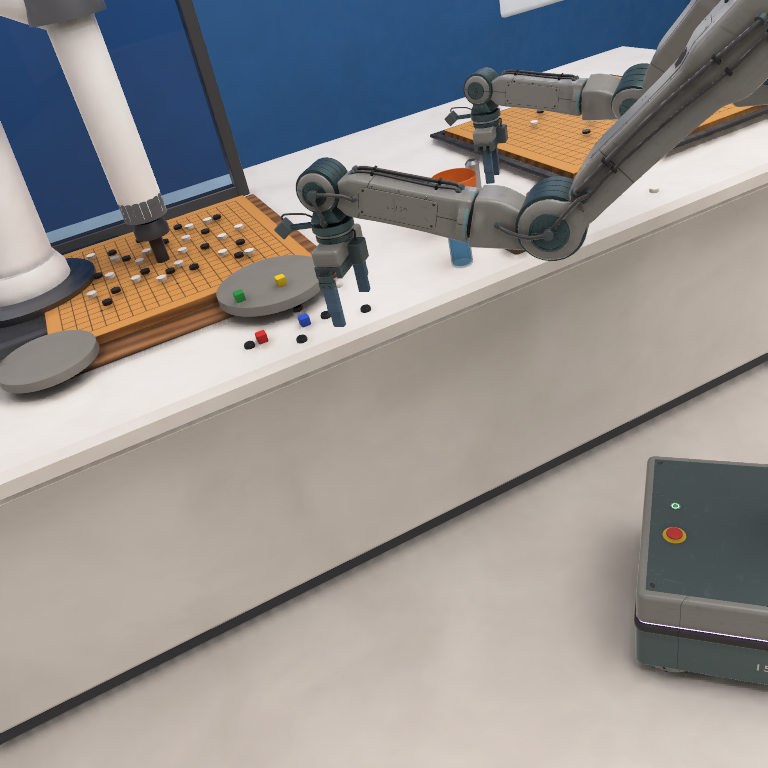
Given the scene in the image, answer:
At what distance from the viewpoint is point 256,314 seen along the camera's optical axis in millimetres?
1607

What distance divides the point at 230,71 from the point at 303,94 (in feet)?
1.115

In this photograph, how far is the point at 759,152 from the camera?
6.236ft

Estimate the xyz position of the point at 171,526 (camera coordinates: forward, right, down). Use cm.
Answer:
(167.2, -48.9, 32.8)

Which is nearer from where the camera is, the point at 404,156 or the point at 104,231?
the point at 104,231

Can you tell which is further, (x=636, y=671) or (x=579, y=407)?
(x=579, y=407)

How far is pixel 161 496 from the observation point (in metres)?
1.625

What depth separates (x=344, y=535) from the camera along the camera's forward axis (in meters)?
1.919

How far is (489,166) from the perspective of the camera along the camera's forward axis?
1.748 m

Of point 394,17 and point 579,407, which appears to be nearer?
point 579,407

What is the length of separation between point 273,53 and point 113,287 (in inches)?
69.97

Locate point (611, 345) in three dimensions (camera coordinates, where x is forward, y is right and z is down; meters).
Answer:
(2.035, 0.637, -0.108)

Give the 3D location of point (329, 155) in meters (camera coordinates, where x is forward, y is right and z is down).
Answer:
(2.618, -0.196, -0.823)

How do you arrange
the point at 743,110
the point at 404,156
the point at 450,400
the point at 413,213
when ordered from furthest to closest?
the point at 404,156
the point at 743,110
the point at 450,400
the point at 413,213

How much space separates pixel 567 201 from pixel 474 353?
86.1cm

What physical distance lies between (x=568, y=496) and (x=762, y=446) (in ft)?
1.926

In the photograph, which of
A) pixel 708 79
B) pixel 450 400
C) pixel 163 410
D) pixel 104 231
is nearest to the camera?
pixel 708 79

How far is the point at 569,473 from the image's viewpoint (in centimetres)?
217.2

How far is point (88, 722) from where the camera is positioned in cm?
177.7

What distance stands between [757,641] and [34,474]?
4.681 ft

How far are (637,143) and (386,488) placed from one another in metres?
1.191

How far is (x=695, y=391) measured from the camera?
2.328 metres

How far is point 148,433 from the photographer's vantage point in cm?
138.6
